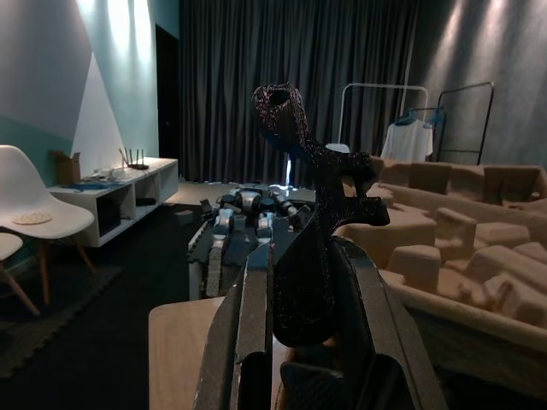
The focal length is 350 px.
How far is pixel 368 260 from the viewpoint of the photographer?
0.090 m

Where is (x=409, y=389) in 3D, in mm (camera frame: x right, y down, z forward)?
(24, 34, 62)

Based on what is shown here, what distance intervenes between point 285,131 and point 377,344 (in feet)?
0.235

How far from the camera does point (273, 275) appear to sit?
3.77 inches

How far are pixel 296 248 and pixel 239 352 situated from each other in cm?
4.0

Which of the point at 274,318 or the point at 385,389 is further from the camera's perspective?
the point at 274,318

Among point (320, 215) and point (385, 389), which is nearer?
point (385, 389)

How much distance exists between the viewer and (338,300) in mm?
90

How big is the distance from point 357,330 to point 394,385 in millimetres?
13

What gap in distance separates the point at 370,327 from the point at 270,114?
77 mm

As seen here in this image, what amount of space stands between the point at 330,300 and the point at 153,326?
1.923 ft

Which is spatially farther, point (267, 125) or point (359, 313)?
point (267, 125)

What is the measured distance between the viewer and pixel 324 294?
0.094 metres

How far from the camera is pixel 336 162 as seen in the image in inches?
4.52

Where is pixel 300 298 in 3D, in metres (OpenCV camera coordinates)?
(0.007, 0.027, 0.095)

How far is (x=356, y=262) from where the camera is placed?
0.087 metres

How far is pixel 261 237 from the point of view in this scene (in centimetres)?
143.5

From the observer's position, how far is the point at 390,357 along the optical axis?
0.067m

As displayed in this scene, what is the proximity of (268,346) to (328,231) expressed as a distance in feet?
0.158

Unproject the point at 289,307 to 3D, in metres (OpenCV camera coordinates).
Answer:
(0.004, 0.029, 0.094)

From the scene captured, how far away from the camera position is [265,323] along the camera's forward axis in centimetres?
7.1
